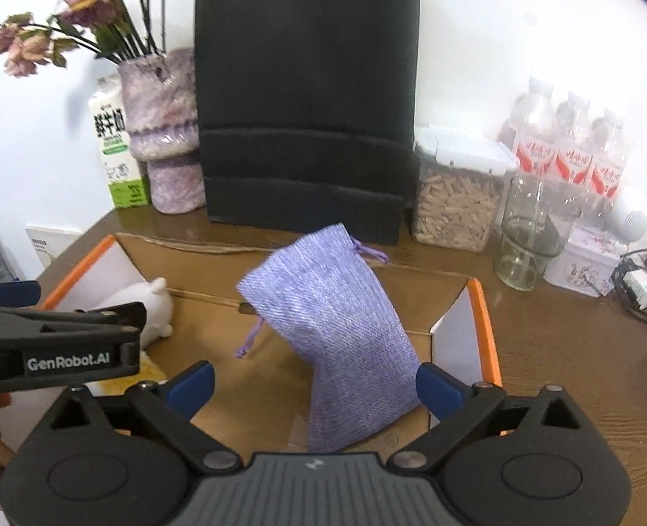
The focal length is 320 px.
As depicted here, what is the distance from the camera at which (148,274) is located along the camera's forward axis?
0.297 metres

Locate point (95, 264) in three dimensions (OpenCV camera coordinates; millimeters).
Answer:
(-212, -3, 248)

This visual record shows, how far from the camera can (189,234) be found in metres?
0.405

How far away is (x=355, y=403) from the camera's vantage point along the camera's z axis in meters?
0.188

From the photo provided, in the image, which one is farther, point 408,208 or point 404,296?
point 408,208

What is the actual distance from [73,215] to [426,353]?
0.925 m

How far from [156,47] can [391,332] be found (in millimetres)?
413

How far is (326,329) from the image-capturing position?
7.47 inches

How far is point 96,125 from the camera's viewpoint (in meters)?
0.388

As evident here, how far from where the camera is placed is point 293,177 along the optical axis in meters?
0.369

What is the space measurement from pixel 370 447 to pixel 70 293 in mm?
273

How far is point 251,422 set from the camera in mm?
205

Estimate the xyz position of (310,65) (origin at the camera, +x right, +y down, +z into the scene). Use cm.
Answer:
(-1.2, -20.4, 28.9)

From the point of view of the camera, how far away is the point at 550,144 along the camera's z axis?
0.310 metres

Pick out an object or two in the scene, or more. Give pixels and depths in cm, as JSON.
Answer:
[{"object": "purple pouch", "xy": [333, 322], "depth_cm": 19.3}, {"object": "cardboard box", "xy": [483, 322], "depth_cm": 18.6}]

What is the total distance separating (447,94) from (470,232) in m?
0.184

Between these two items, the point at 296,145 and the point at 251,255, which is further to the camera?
the point at 296,145

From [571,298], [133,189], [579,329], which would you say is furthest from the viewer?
[133,189]
